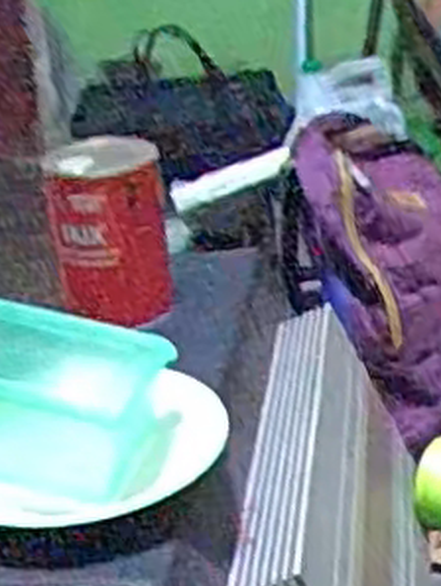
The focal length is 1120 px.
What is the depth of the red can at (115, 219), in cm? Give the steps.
Edge pixels: (98, 136), (126, 327)
True span: about 18.1 cm
Span in pixels = sqrt((126 - 98)^2 + (327 - 136)^2) = 193 px
Distance from the camera = focal length * true span / span in pixels = 1120 * 18.1 / 193 = 105.0 cm
